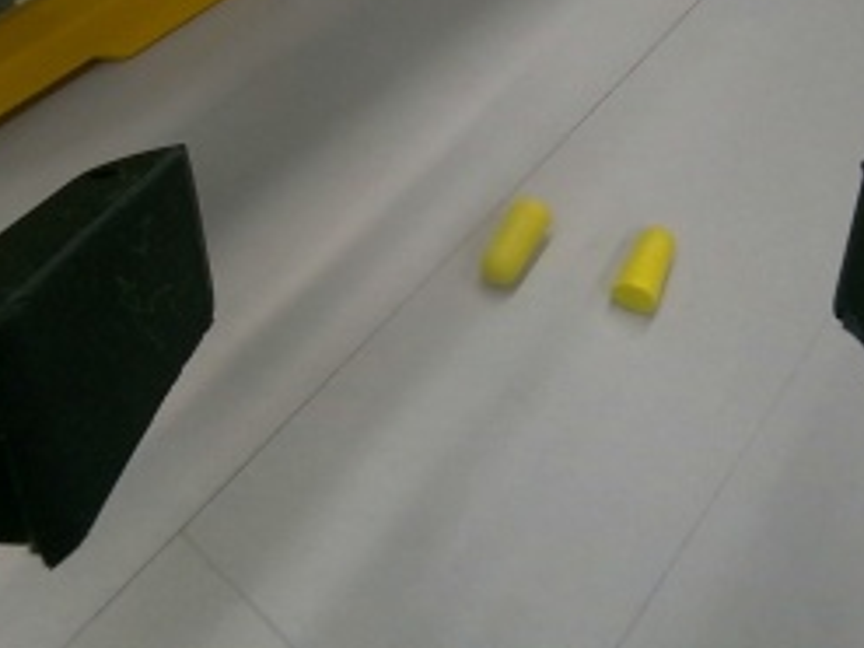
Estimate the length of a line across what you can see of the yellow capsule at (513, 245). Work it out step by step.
Actual span: about 2.7 cm
Edges: (493, 281), (541, 200)
Span in the image = sqrt((541 - 493)^2 + (281 - 200)^2) = 94 px
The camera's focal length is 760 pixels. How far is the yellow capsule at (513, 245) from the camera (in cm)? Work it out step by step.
Distance = focal length * actual span / span in the image = 760 * 2.7 / 94 = 21.8 cm
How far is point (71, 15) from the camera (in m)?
0.218
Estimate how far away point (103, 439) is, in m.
0.077
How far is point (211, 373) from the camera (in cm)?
19.4
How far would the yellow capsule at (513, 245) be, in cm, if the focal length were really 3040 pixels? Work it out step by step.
Distance = focal length * actual span / span in the image = 3040 * 2.7 / 94 = 87.3 cm
